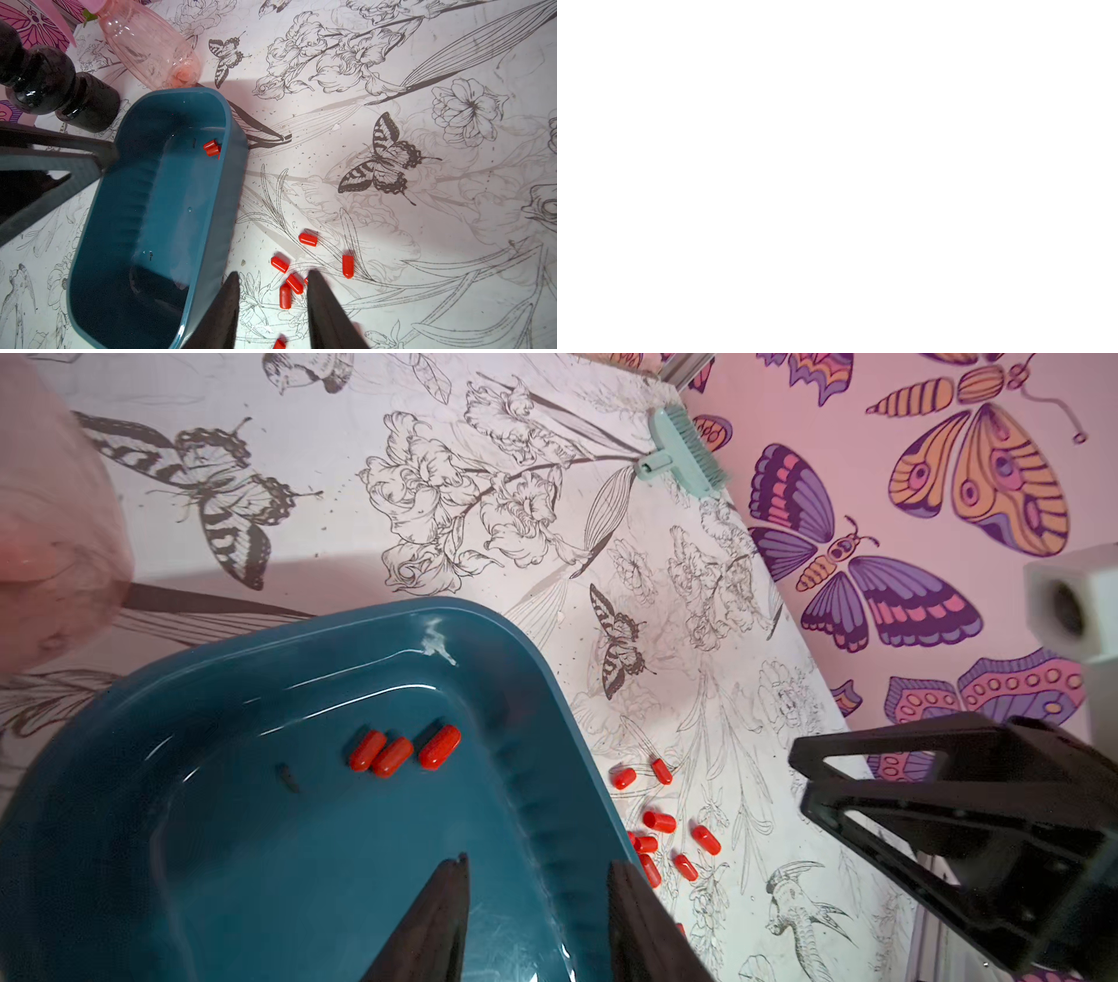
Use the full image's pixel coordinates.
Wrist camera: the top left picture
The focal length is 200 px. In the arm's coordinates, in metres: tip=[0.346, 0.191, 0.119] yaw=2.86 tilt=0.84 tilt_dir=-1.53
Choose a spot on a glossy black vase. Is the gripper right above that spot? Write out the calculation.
Glossy black vase: at (59, 90)
Spot straight below the gripper: (310, 261)
Gap right in the picture ~ -0.351 m
Gap up in the picture ~ 0.213 m
Picture right, in the arm's axes = (cos(yaw), sin(yaw)) = (cos(2.86), sin(2.86)) = (-0.961, 0.278)
Picture up, in the arm's axes = (-sin(yaw), cos(yaw)) = (-0.278, -0.961)
Move = gap right * picture right + gap up * picture up = -0.351 * (-0.961, 0.278) + 0.213 * (-0.278, -0.961) = (0.278, -0.302) m
New position = tip + move = (0.346, 0.191) + (0.278, -0.302) = (0.624, -0.111) m
Length of the move = sqrt(0.278**2 + (-0.302)**2) = 0.410 m
Lined up (within 0.02 m)? 0.410 >= 0.02, so no
